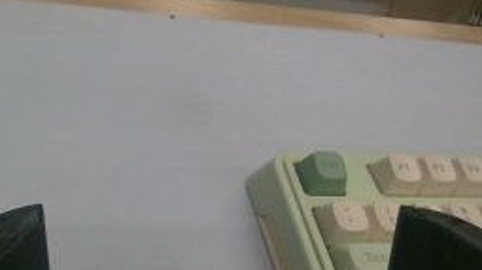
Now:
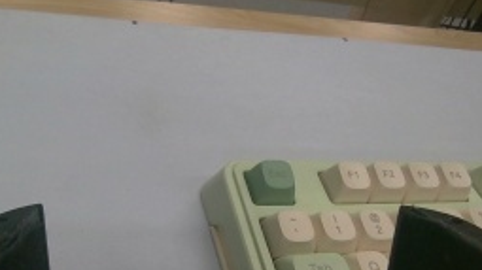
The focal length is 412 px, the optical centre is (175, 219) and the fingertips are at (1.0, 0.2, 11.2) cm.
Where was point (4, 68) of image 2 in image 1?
[48, 60]
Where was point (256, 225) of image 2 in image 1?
[308, 215]
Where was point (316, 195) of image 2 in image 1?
[366, 187]
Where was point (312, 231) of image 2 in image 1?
[367, 221]
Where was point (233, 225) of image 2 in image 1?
[285, 215]
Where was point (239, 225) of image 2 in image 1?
[291, 214]
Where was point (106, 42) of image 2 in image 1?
[145, 36]
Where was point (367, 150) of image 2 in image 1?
[409, 145]
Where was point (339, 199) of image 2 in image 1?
[389, 191]
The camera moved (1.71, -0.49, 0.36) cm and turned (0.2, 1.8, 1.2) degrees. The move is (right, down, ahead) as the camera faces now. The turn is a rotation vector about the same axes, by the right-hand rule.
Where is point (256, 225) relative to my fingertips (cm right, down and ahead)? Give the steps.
Match in image 1: (308, 215)
Lens distortion: small
Without the rotation = (308, 215) rotated by (-0.2, -1.8, -1.2) degrees = (294, 214)
Shift in x = 294 - 256 = 38 px
Pixels from centre = 294 - 175 = 119 px
Depth = (focal length * move right - pixels from centre * move ahead) / shift = (412 * 1.71 - 119 * 0.36) / 38 = (704.52 - 42.84) / 38 = 661.68 / 38 = 17.4 cm
Right of the camera = (x - centre x) * depth / focal length = (256 - 175) * 17.4 / 412 = 3.4 cm
Down from the camera = (y - centre y) * depth / focal length = (225 - 219) * 17.4 / 412 = 0.3 cm
From the fingertips = (right, down, depth) - fingertips = (3.4, 0.3, 17.4) - (1.0, 0.2, 11.2) = (2.4, 0.1, 6.2) cm
Between the fingers? no
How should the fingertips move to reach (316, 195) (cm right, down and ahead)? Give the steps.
Match in image 1: (366, 187)
Lens distortion: small
Without the rotation = (366, 187) rotated by (-0.2, -1.8, -1.2) degrees = (350, 185)
Shift in x = 350 - 316 = 34 px
Pixels from centre = 350 - 175 = 175 px
Depth = (focal length * move right - pixels from centre * move ahead) / shift = (412 * 1.71 - 175 * 0.36) / 34 = (704.52 - 63) / 34 = 641.52 / 34 = 18.9 cm
Right of the camera = (x - centre x) * depth / focal length = (316 - 175) * 18.9 / 412 = 6.5 cm
Down from the camera = (y - centre y) * depth / focal length = (195 - 219) * 18.9 / 412 = -1.1 cm
From the fingertips = (right, down, depth) - fingertips = (6.5, -1.1, 18.9) - (1.0, 0.2, 11.2) = (5.5, -1.3, 7.7) cm
Between the fingers? no
